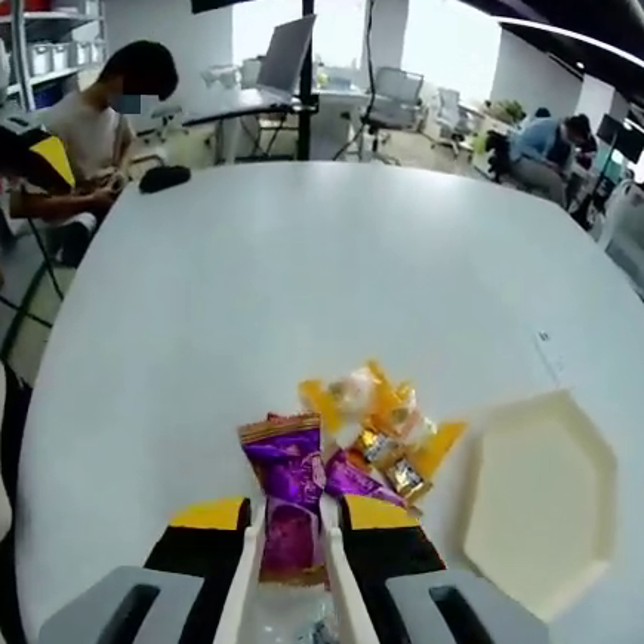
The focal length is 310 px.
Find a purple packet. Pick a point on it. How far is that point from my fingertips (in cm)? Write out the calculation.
Where the fingertips would meet: pixel (321, 476), depth ~ 12.8 cm
Purple packet: pixel (280, 444), depth ~ 13.5 cm
Ahead = object depth - fingertip depth = 13.5 - 12.8 = 0.7 cm
Right of the fingertips ~ -1.8 cm
Down from the fingertips ~ -1.3 cm
Straight-line distance = sqrt(ahead**2 + right**2 + down**2) = sqrt(0.7**2 + (-1.8)**2 + (-1.3)**2) = 2.3 cm
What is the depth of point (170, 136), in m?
3.025
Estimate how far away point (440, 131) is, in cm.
300.4
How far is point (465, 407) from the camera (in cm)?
24.9
